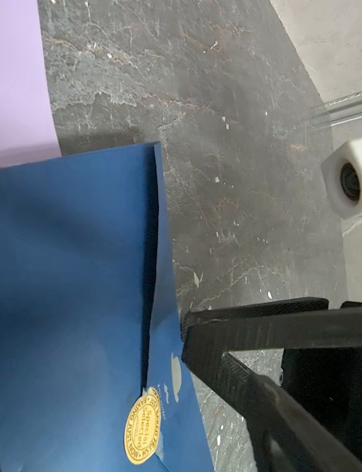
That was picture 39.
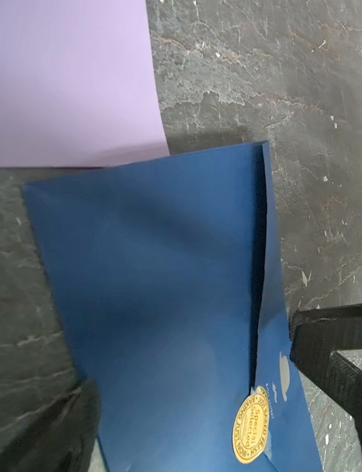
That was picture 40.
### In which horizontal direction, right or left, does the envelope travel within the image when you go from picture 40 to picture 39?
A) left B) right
A

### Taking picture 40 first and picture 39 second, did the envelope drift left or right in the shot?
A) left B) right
A

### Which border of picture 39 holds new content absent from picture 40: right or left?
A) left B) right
B

